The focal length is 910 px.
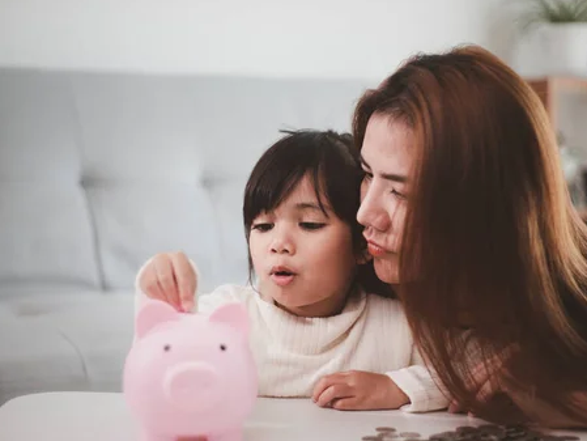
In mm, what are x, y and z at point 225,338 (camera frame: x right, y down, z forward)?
(-60, 104, 800)

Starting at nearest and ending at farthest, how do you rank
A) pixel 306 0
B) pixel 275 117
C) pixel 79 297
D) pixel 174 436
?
pixel 174 436, pixel 79 297, pixel 275 117, pixel 306 0

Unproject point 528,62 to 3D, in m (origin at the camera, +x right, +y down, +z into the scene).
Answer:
(0.96, -0.64, 3.67)

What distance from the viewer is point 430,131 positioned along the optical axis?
94cm

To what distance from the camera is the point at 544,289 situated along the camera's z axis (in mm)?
905

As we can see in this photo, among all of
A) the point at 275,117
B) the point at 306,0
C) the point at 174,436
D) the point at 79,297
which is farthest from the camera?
the point at 306,0

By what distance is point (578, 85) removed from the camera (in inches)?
135

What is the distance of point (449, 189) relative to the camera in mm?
912

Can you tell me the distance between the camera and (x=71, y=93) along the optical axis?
2468 mm

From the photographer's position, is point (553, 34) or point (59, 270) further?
point (553, 34)

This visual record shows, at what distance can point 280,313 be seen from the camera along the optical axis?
46.5 inches

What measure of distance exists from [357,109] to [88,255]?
139 centimetres

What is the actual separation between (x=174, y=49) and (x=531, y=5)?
1.55 meters

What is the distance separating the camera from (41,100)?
2.42 metres

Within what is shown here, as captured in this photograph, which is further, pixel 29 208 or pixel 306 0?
pixel 306 0

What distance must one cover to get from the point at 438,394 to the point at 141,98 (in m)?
1.72

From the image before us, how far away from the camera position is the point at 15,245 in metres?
2.26

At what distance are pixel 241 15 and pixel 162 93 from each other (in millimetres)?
619

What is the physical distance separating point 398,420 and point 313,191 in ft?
1.09

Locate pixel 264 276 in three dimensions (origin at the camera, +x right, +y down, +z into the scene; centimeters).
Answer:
(-4, 7, 112)

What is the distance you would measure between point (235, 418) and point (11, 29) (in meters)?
2.18

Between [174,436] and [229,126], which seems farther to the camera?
[229,126]

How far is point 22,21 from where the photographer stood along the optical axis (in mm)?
2706
